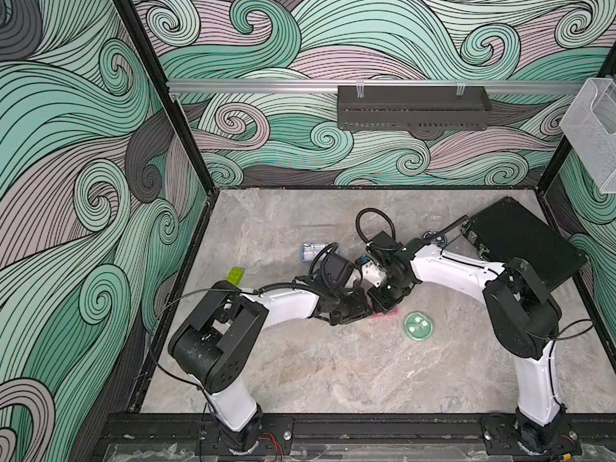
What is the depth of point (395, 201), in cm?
120.3
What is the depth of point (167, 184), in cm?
102.5
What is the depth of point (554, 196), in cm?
121.9
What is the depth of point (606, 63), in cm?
92.7
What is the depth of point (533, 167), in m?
1.22
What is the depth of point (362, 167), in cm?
120.2
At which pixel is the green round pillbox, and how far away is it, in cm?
(418, 326), 89.9 cm
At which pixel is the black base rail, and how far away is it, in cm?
(115, 429), 76.7 cm
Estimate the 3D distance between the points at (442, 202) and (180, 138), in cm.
86.8
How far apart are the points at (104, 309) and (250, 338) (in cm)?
50.8
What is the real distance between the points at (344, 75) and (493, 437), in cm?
94.7
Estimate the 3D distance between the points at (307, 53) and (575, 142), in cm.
78.1
